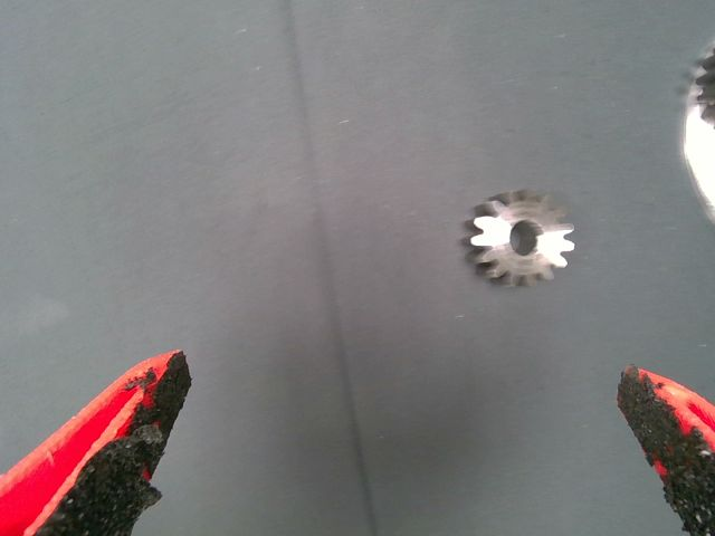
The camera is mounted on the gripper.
(1) How far does the camera sit from the surface at (465, 386)? Tell me briefly.
Solution: Maybe 21.9cm.
(2) For the log: distance between the surface at (477, 131) and the surface at (183, 304)? Tell me briefly.
Solution: Around 16.4cm, point to point.
(3) What depth does the camera see the surface at (183, 304) at? Answer in a sentence.
Solution: It's about 20.9cm away.
(4) What distance is the surface at (477, 131) from the camera at? Answer in a sentence.
Solution: It's 21.0cm away.
